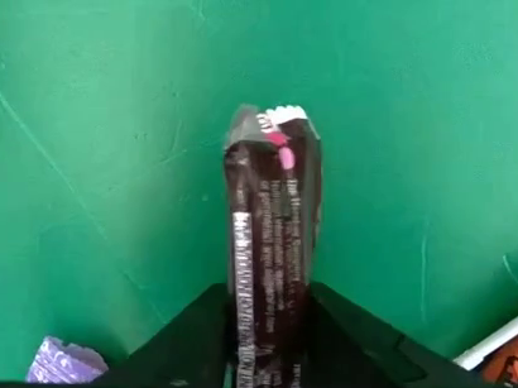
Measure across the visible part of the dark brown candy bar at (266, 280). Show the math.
Actual size ~ 1.7 cm
Edges: (230, 280), (308, 280)
Apparent size = 308 - 230 = 78 px
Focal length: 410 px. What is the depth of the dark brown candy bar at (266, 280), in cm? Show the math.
Depth = focal length * actual size / apparent size = 410 * 1.7 / 78 = 8.9 cm
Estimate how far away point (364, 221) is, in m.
0.10
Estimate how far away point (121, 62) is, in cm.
9.6
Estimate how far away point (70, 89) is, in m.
0.10
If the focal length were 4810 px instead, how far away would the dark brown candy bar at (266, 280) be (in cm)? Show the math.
Depth = focal length * actual size / apparent size = 4810 * 1.7 / 78 = 104.8 cm
